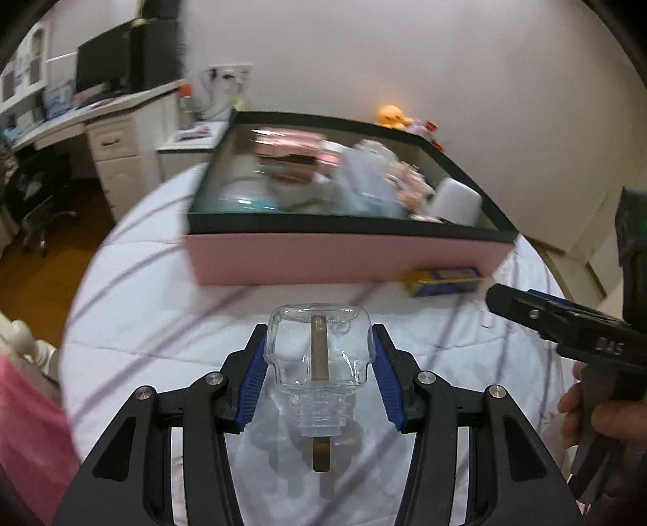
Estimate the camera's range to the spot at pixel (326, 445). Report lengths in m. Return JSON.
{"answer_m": 0.083}

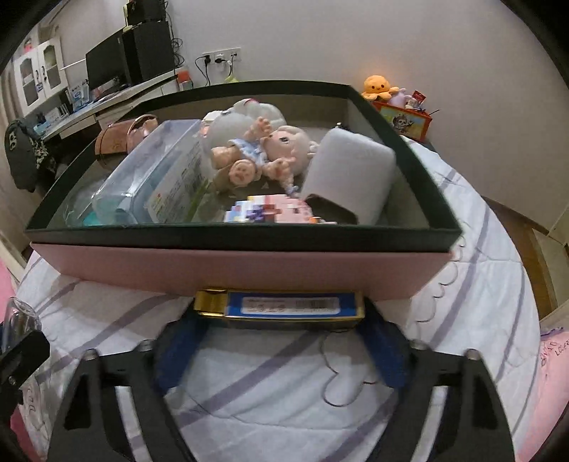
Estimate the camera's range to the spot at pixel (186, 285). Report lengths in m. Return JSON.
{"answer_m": 0.101}

